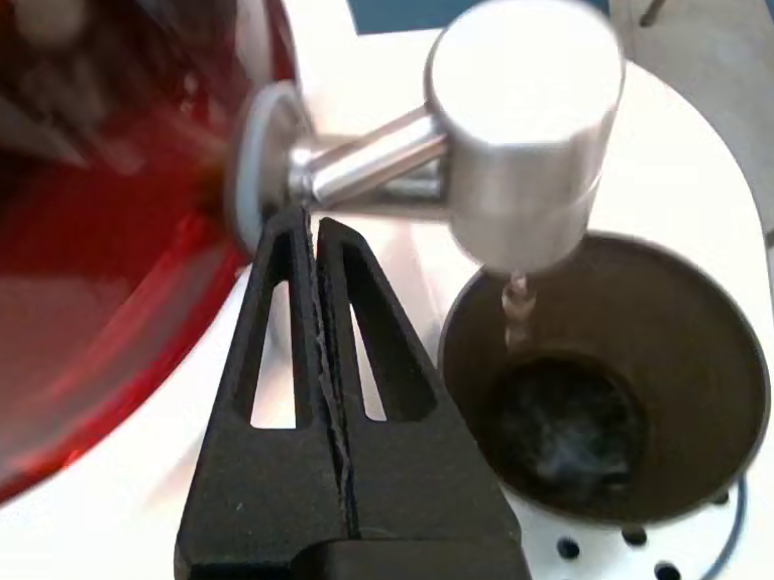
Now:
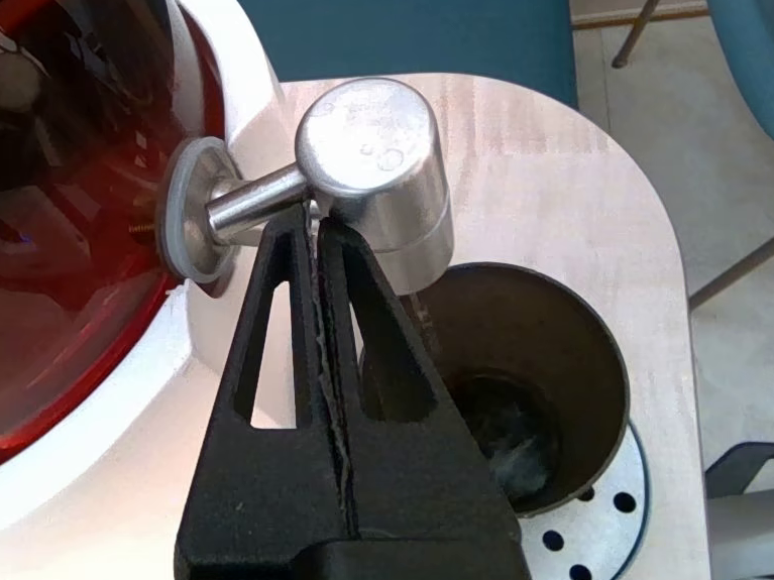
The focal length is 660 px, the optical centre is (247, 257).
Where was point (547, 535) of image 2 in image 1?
[628, 531]
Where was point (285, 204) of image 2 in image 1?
[407, 162]
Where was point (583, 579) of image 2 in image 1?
[671, 578]
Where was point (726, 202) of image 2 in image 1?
[760, 165]
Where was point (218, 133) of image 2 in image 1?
[290, 79]
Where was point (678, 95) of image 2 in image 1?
[710, 54]
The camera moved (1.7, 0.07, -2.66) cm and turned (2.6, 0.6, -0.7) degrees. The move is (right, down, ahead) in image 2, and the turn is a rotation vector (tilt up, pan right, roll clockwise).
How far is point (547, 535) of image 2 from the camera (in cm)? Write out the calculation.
In image 1: (628, 531)
Lens distortion: small
With the camera's turn undone = (628, 531) rotated by (-2.6, -0.6, 0.7) degrees = (623, 570)
Parallax in x = 623 - 547 = 76 px
Pixels from centre = 623 - 247 = 376 px
Depth = (focal length * move right - pixels from centre * move ahead) / parallax = (660 * 1.7 - 376 * (-2.66)) / 76 = (1122 - (-1000.16)) / 76 = 2122.16 / 76 = 27.9 cm
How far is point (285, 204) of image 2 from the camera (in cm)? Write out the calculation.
In image 1: (407, 162)
Lens distortion: small
With the camera's turn undone = (407, 162) rotated by (-2.6, -0.6, 0.7) degrees = (400, 194)
Parallax in x = 400 - 285 = 115 px
Pixels from centre = 400 - 247 = 153 px
Depth = (focal length * move right - pixels from centre * move ahead) / parallax = (660 * 1.7 - 153 * (-2.66)) / 115 = (1122 - (-406.98)) / 115 = 1528.98 / 115 = 13.3 cm
